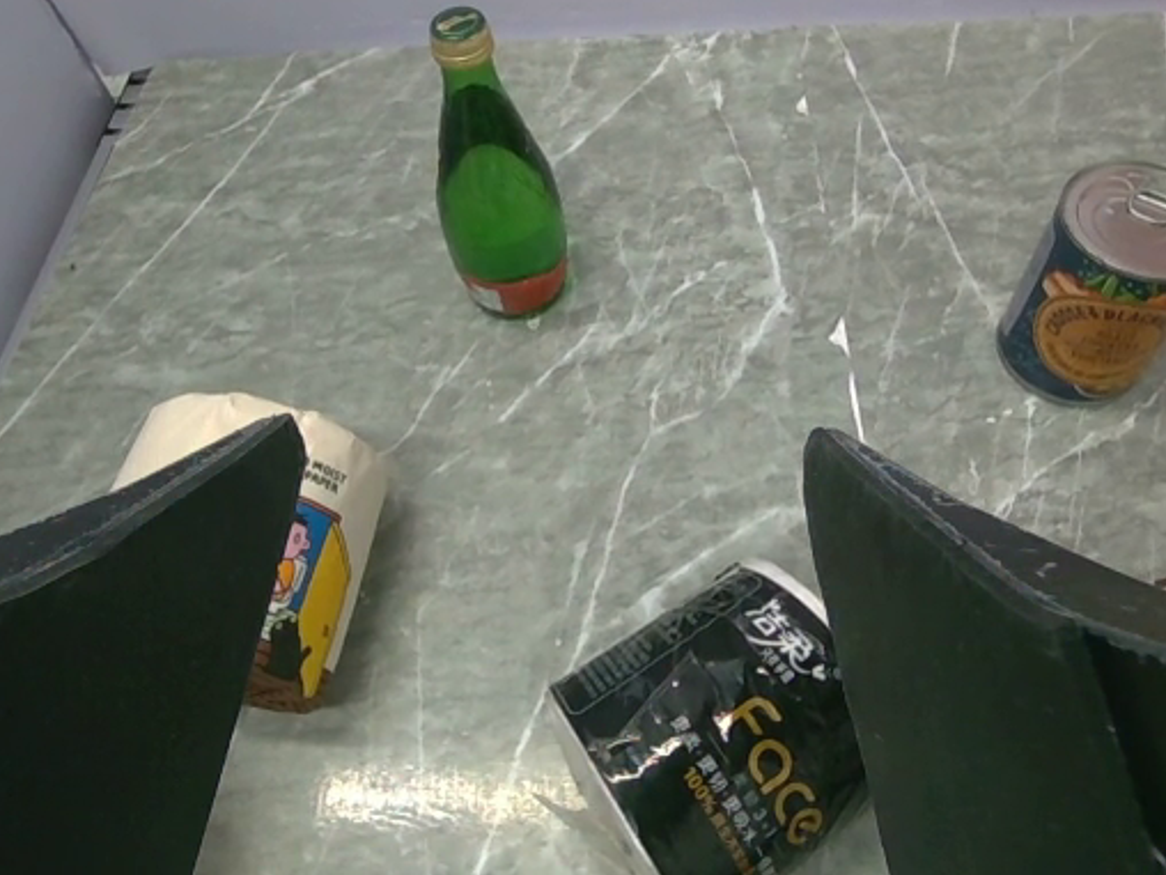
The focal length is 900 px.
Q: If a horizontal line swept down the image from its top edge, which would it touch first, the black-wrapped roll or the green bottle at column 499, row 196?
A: the green bottle
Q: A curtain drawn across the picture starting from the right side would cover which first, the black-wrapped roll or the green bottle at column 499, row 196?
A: the black-wrapped roll
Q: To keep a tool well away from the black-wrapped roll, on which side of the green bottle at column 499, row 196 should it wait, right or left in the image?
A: left
